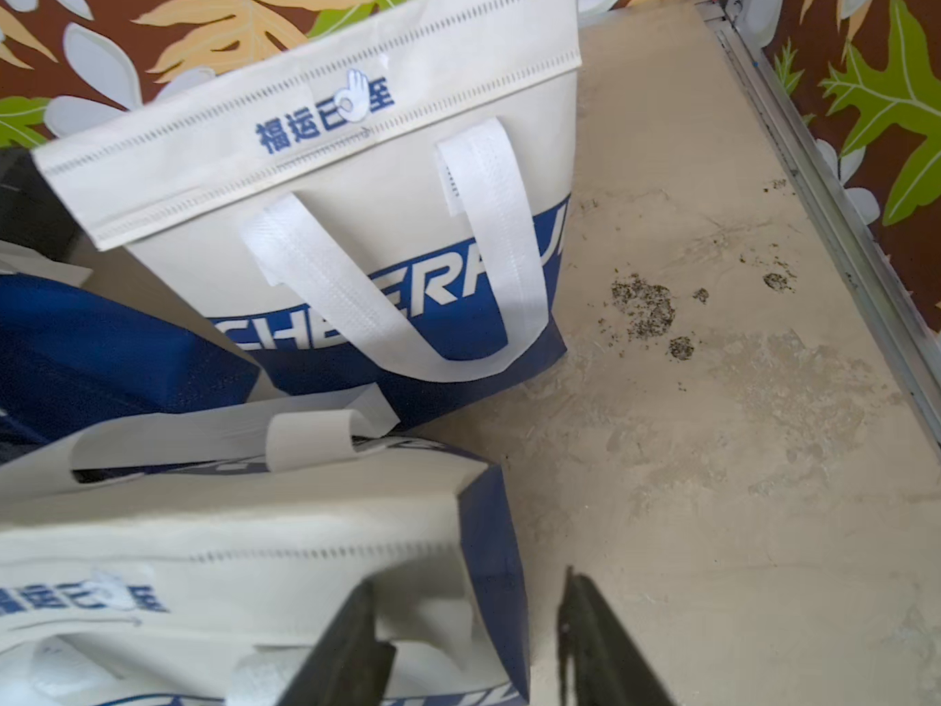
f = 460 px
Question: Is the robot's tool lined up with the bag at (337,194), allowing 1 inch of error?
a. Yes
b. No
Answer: b

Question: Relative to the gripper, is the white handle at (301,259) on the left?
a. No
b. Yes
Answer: b

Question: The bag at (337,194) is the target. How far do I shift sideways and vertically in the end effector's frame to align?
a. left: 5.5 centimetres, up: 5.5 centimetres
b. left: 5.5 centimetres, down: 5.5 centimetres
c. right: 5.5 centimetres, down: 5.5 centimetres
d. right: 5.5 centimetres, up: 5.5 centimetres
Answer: a

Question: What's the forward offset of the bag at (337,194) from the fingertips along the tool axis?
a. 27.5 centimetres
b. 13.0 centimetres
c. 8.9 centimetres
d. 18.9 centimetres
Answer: b

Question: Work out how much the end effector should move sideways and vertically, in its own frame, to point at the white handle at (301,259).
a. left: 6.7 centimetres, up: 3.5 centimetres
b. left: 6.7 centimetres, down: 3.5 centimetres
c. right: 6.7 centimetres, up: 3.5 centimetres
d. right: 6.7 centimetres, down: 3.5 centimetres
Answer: a

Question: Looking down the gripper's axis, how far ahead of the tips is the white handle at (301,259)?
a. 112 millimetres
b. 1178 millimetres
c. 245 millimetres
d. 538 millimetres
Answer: a

